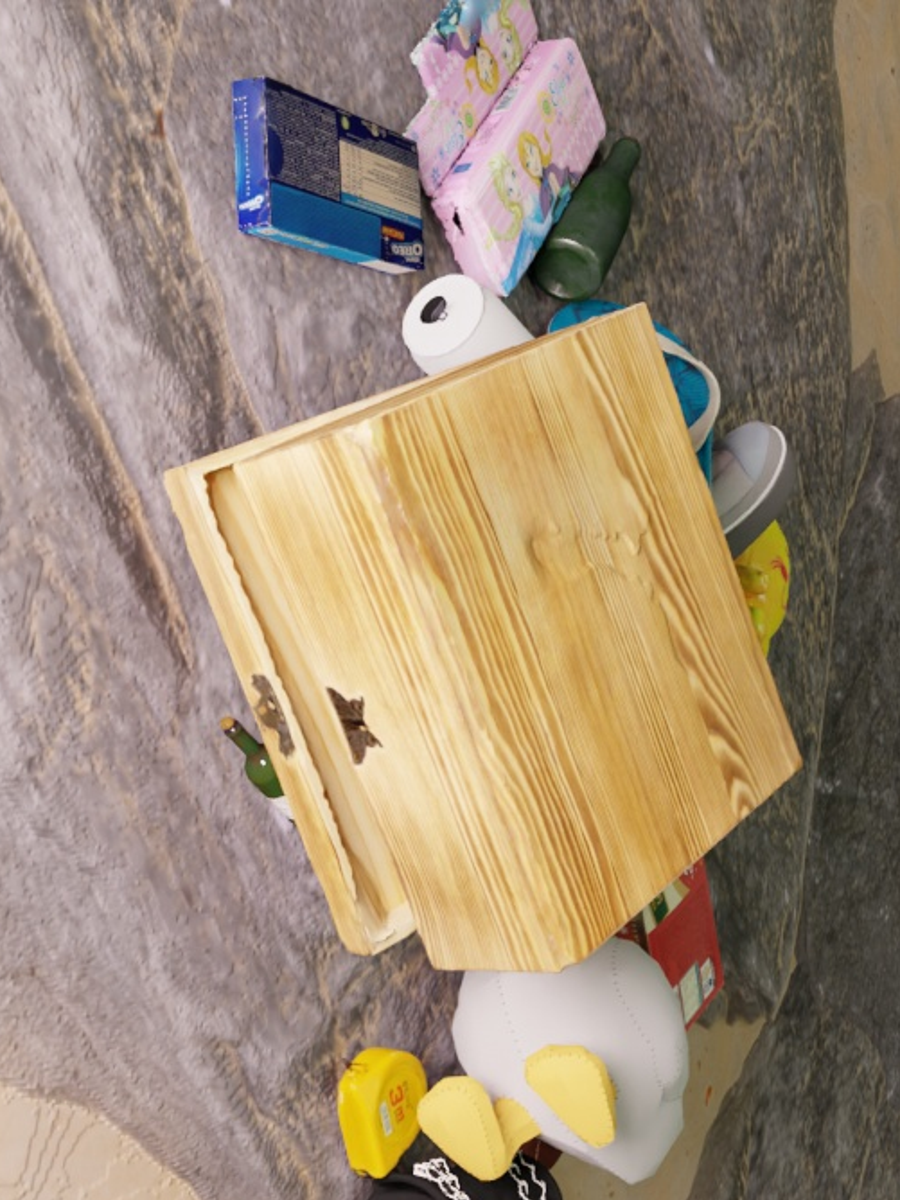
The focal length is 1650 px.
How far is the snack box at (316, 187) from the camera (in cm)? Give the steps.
Endpoints: (233, 83), (423, 266)
Physical span: about 15.2 cm
Span in the image = sqrt((423 - 233)^2 + (266 - 83)^2) = 264 px
Distance = focal length * physical span / span in the image = 1650 * 15.2 / 264 = 95.0 cm
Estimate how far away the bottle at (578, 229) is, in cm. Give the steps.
Endpoints: (635, 138), (555, 298)
Physical span: about 13.1 cm
Span in the image = sqrt((635 - 555)^2 + (298 - 138)^2) = 179 px
Distance = focal length * physical span / span in the image = 1650 * 13.1 / 179 = 120.8 cm
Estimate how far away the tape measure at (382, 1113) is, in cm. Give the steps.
Endpoints: (381, 1048), (381, 1178)
Physical span: about 7.6 cm
Span in the image = 1178 - 1048 = 130 px
Distance = focal length * physical span / span in the image = 1650 * 7.6 / 130 = 96.5 cm
